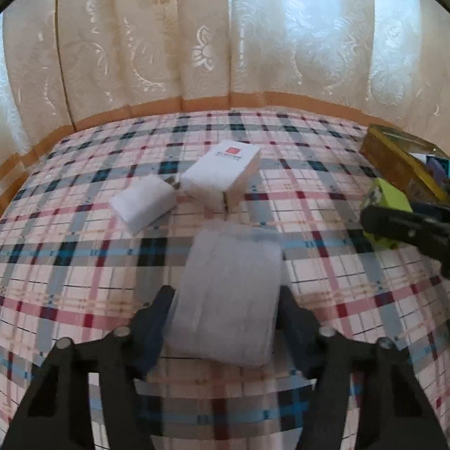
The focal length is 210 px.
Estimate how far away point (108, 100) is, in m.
0.286
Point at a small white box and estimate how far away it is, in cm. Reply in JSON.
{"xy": [217, 178], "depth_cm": 15.9}
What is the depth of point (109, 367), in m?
0.054
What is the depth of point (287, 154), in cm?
23.6
